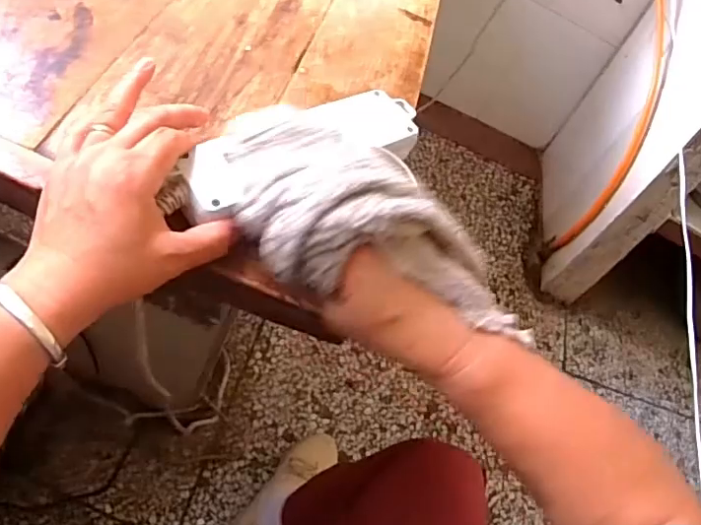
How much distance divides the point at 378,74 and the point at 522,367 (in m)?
0.292

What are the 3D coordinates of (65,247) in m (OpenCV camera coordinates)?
(-0.152, -0.006, 0.300)

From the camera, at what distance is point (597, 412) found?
339 mm

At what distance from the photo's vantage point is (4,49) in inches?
15.50

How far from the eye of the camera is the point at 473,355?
0.334 m

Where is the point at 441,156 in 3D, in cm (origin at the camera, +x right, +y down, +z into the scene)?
(23.4, -26.7, 151.6)

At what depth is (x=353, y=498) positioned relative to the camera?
2.020 feet

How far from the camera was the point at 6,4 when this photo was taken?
16.38 inches

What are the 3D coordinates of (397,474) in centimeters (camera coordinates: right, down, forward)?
(5.1, 21.9, 60.0)

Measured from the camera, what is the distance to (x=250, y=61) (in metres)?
0.470

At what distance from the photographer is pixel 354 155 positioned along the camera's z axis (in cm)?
37.9

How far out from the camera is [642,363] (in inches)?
56.15

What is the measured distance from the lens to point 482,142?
5.298 feet
